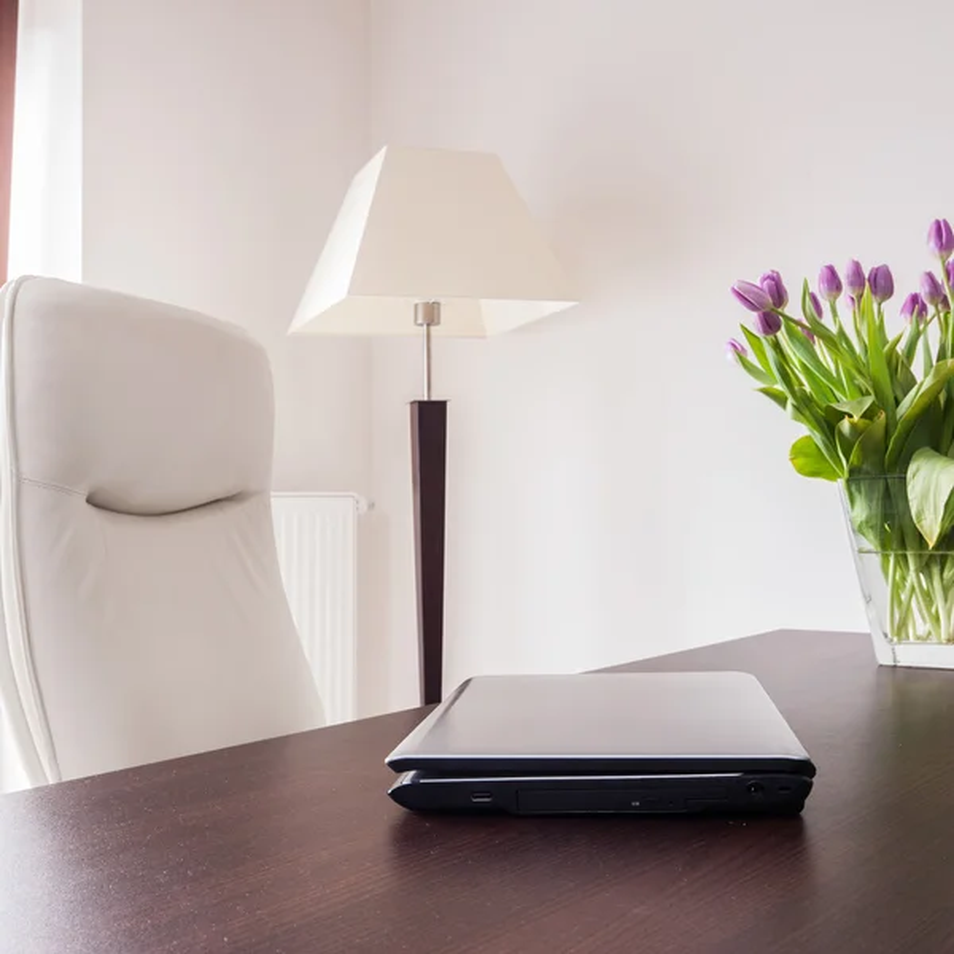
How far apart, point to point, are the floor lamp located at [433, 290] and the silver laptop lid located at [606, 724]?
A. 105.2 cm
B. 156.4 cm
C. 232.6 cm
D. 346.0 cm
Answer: A.
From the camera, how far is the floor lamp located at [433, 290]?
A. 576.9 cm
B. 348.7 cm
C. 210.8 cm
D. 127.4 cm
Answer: C.
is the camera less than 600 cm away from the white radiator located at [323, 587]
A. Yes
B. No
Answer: A.
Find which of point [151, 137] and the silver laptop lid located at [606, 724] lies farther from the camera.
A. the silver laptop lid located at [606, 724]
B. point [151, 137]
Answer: B.
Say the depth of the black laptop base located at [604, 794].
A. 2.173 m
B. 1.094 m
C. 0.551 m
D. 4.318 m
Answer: B.
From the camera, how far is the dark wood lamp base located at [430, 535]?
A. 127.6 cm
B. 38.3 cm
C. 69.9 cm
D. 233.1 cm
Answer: D.
